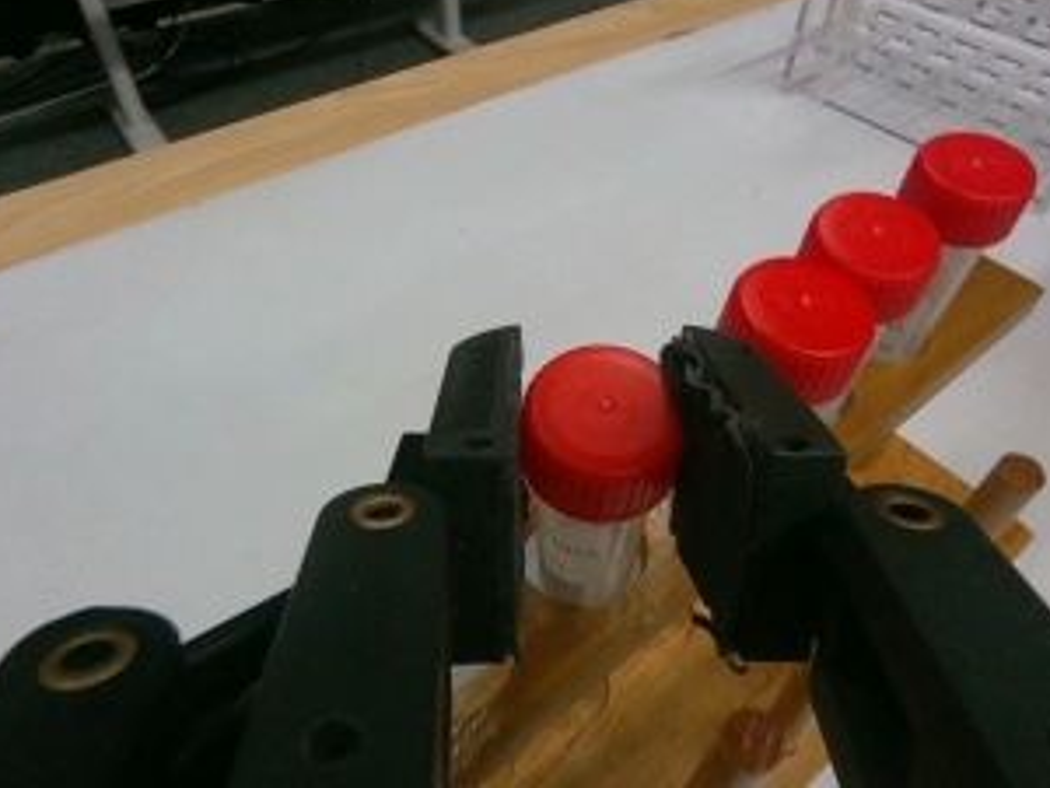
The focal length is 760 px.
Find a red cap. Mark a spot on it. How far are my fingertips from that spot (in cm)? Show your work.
Where the fingertips would meet: pixel (593, 419), depth ≈ 11.4 cm
Red cap: pixel (603, 436), depth ≈ 8.0 cm
Forward = object depth − fingertip depth = 8.0 − 11.4 = -3.4 cm
Right of the fingertips ≈ -0.2 cm
Down from the fingertips ≈ 0.0 cm
Distance = √(forward² + right² + down²) = √((-3.4)² + (-0.2)² + 0.0²) = 3.4 cm
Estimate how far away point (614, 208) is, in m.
0.351
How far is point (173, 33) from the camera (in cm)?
183.2
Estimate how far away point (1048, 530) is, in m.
0.235
